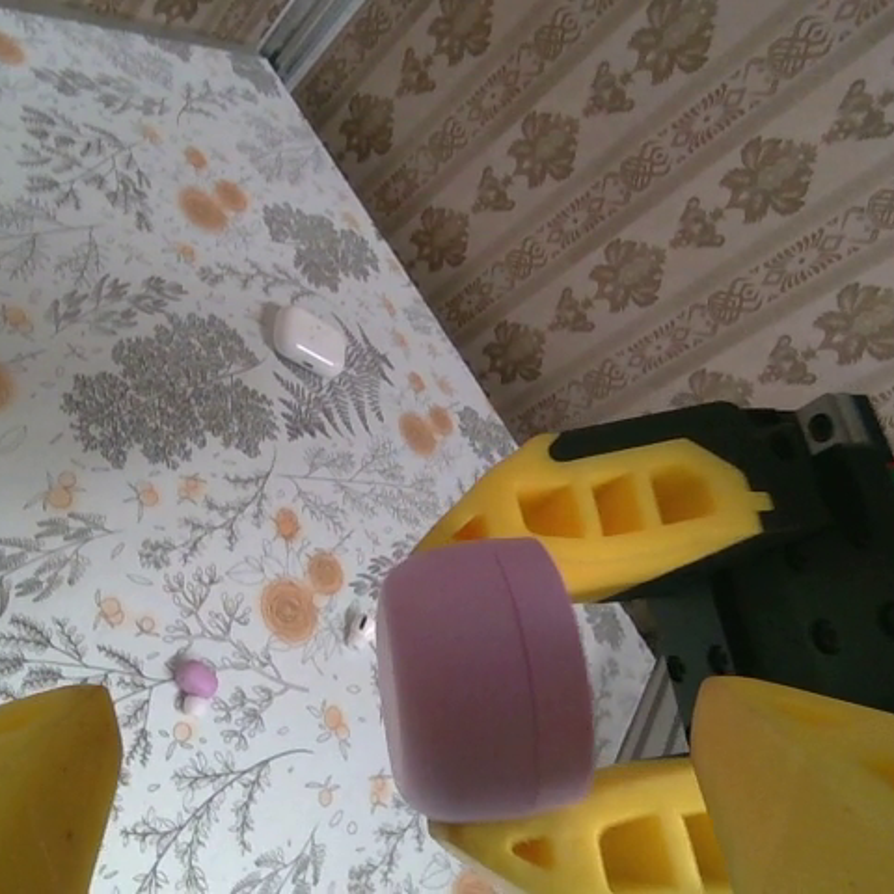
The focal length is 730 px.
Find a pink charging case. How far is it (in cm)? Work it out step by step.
Pixel: (483, 669)
Endpoints: (463, 545), (504, 818)
Size in the image = sqrt((504 - 463)^2 + (818 - 545)^2) = 276 px
True size ≈ 3.7 cm
Distance = focal length * true size / size in the image = 730 * 3.7 / 276 = 9.8 cm
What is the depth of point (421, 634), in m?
0.094
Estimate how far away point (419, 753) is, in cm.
9.2
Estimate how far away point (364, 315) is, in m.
0.623
